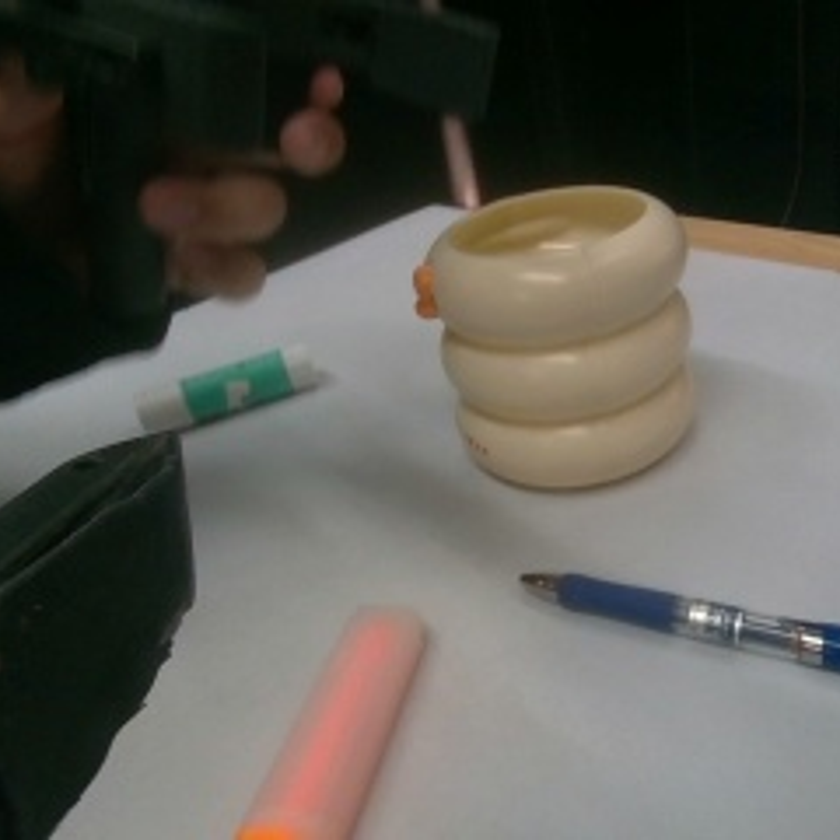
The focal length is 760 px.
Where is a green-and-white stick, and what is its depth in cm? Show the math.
Position in the image: (229, 383)
Endpoints: (142, 416), (309, 363)
Apparent span = sqrt((309 - 142)^2 + (416 - 363)^2) = 175 px
Physical span ≈ 9.3 cm
Distance from the camera = focal length * physical span / apparent span = 760 * 9.3 / 175 = 40.4 cm
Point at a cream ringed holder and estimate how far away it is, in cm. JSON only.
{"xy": [575, 330], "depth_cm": 26.6}
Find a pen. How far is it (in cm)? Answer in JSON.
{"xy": [757, 631], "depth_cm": 22.5}
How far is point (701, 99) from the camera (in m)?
1.492
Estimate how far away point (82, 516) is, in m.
0.065
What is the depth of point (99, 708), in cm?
6.9
